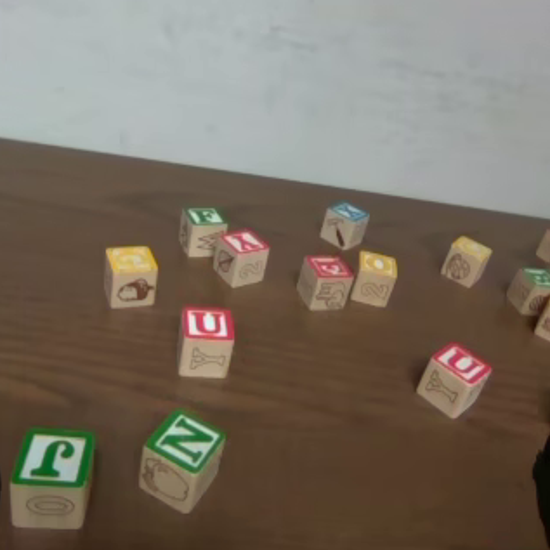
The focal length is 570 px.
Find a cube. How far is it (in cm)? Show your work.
Position in the image: (457, 373)
Opposite edges: (435, 405), (471, 354)
Size in the image = sqrt((471 - 435)^2 + (405 - 354)^2) = 62 px
Actual size ≈ 4.0 cm
Depth = focal length * actual size / size in the image = 570 * 4.0 / 62 = 36.8 cm
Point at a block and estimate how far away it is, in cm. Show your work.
Position in the image: (183, 450)
Opposite edges: (158, 497), (203, 421)
Size in the image = sqrt((203 - 158)^2 + (497 - 421)^2) = 88 px
Actual size ≈ 4.1 cm
Depth = focal length * actual size / size in the image = 570 * 4.1 / 88 = 26.6 cm
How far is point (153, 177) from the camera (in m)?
0.569
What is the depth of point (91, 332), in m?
0.359
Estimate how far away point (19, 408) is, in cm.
29.9
